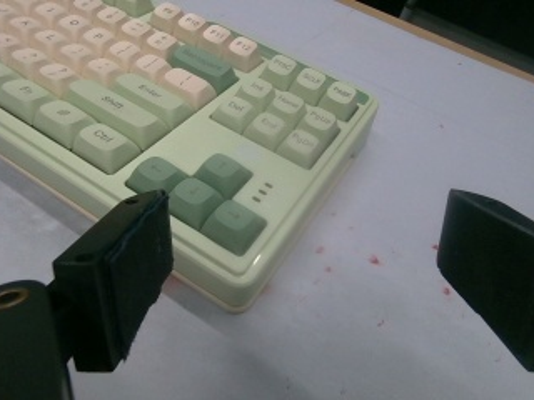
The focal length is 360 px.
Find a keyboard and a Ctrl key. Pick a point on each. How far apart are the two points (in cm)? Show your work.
Keyboard: pixel (130, 99), depth ~ 17.5 cm
Ctrl key: pixel (105, 149), depth ~ 14.8 cm
Difference in the image plane ~ 2.8 cm
Depth difference = 17.5 - 14.8 = 2.7 cm
Straight-line distance = sqrt(difference in the image plane**2 + depth difference**2) = sqrt(2.8**2 + 2.7**2) = 3.9 cm
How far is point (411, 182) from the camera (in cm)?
22.3
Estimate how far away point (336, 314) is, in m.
0.15
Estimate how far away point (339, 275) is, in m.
0.17
